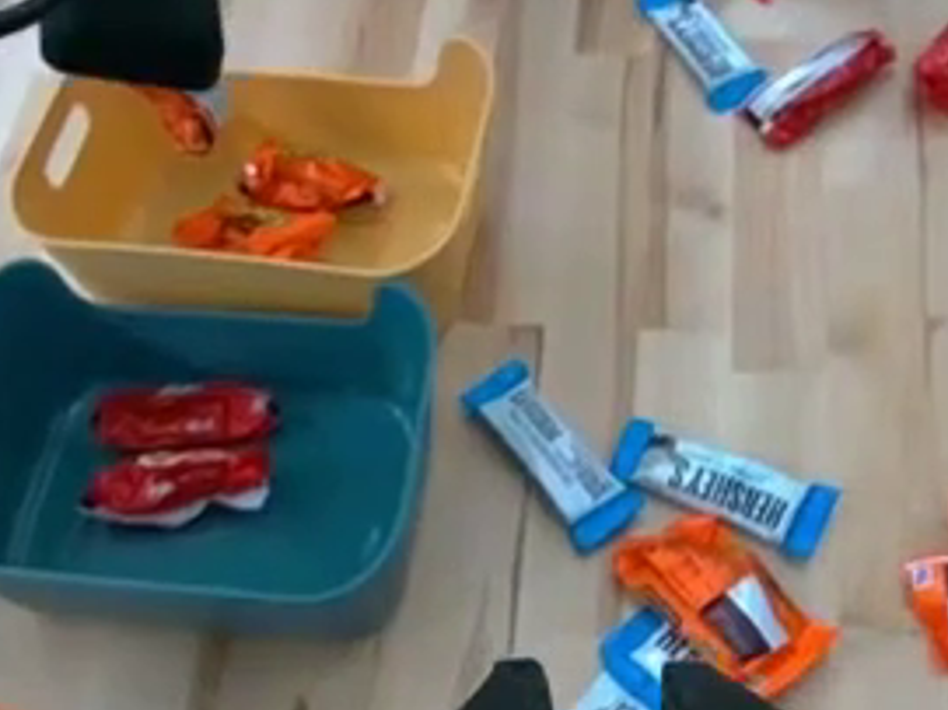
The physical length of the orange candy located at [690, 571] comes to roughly 8.1 centimeters.
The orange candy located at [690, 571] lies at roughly 46.1 centimeters from the camera.
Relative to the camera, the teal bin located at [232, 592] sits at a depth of 40.0 centimeters.
